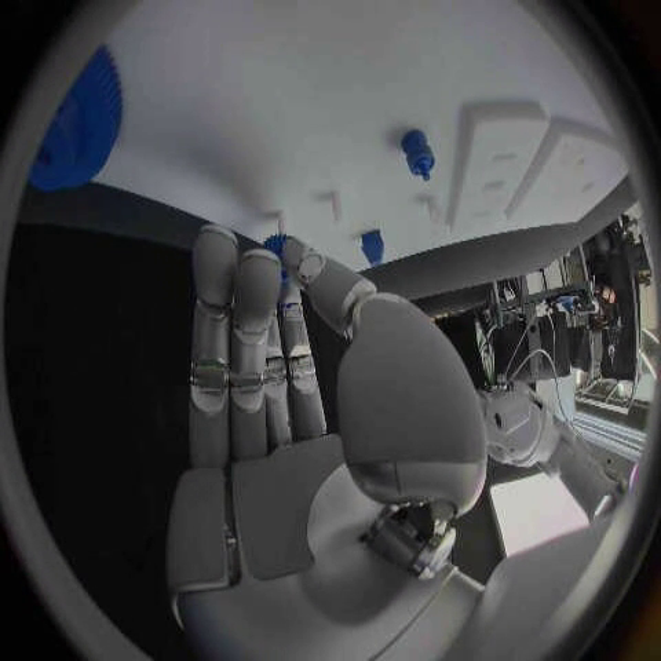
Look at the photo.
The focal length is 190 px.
distance camera to the blue peg at pixel (417, 153) (cm) = 6.7
the point at (361, 154) depth from viewpoint (cm) = 8.2
depth of the point at (172, 225) (cm) = 10.5
front-most of the point at (299, 134), the point at (365, 194) = point at (299, 134)
Distance (the point at (361, 154), the blue peg at pixel (417, 153)) (cm) = 3.0
depth to the point at (376, 150) (cm) = 7.9
the point at (426, 139) camera range (cm) = 6.8
the point at (463, 248) z distance from camera (cm) = 22.5
